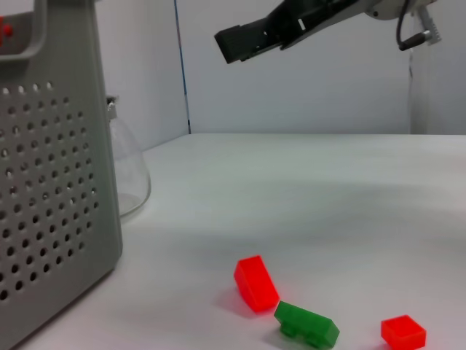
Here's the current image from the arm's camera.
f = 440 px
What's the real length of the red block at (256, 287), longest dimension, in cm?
3.3cm
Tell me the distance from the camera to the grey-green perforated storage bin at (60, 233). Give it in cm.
27.1cm
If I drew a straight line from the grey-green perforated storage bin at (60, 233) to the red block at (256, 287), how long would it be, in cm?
12.4cm
